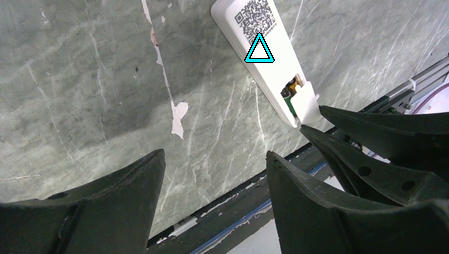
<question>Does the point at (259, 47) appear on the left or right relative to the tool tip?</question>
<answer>Right, no doubt.</answer>
